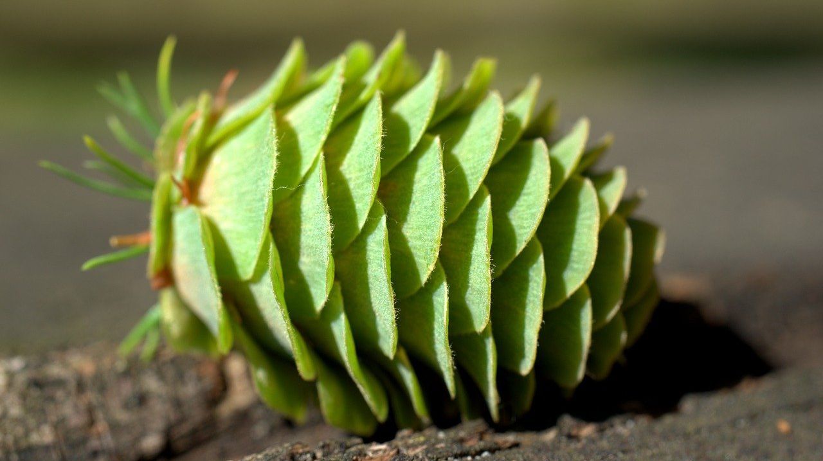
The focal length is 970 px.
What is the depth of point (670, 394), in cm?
6.5
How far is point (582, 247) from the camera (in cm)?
5.5
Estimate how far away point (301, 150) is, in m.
0.055
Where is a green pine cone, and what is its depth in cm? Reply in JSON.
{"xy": [382, 236], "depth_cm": 5.2}
